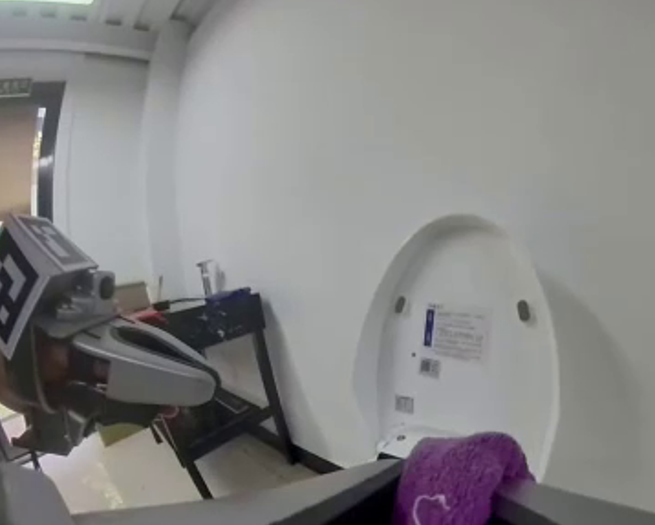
- the spot at pixel (637,388) distance from viewpoint: 11.1 in.
- larger camera distance the spot at pixel (390,147) or the spot at pixel (213,335): The spot at pixel (213,335).
- estimated depth of the spot at pixel (633,300): 12.2 in.
- the spot at pixel (225,119) depth value: 53.2 in.
- viewer distance to the spot at pixel (317,428): 40.4 in.
- depth to the spot at pixel (247,160): 47.1 in.
